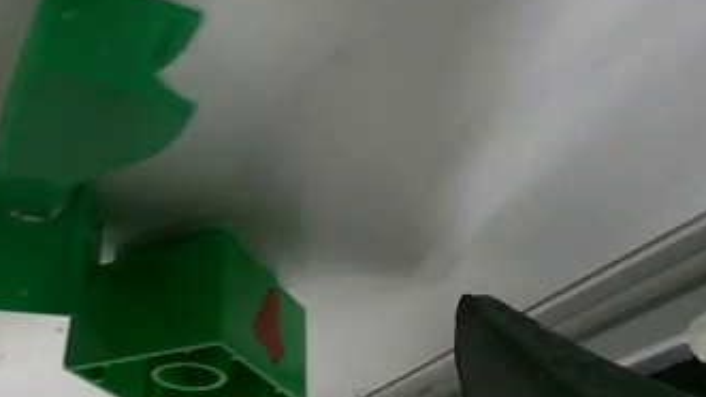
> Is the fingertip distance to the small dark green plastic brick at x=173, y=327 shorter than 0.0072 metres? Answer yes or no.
No
